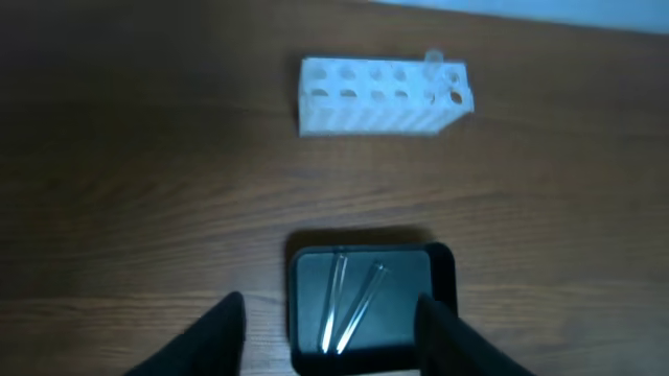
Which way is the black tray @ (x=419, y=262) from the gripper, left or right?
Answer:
My answer: right.
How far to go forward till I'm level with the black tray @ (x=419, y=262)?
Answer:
Roughly 0.260m ahead of the tips.
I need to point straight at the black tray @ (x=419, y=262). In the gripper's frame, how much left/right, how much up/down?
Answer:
Move the gripper 0.104m to the right and 0.188m down.
